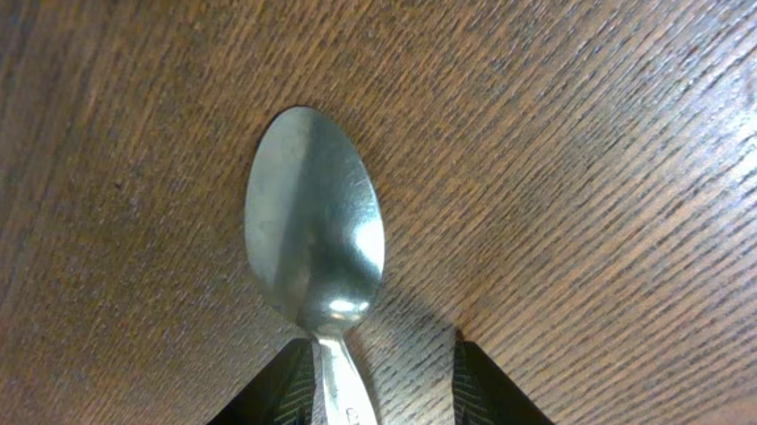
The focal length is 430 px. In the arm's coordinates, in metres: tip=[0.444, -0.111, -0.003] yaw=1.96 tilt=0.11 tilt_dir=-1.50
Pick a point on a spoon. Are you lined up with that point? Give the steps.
Spoon: at (312, 216)
Going straight down, the gripper lands at: (379, 346)
Gap right in the picture ≈ -0.013 m
Gap up in the picture ≈ 0.034 m
Picture right, in the arm's axes = (cos(yaw), sin(yaw)) = (cos(1.96), sin(1.96)) = (-0.379, 0.925)
Picture up, in the arm's axes = (-sin(yaw), cos(yaw)) = (-0.925, -0.379)
Move = gap right × picture right + gap up × picture up = -0.013 × (-0.379, 0.925) + 0.034 × (-0.925, -0.379) = (-0.027, -0.025) m
New position = tip + move = (0.444, -0.111) + (-0.027, -0.025) = (0.417, -0.136) m
Distance to move = √((-0.027)² + (-0.025)²) = 0.037 m
Lined up (within 0.02 m)? 0.037 ≥ 0.02, so no
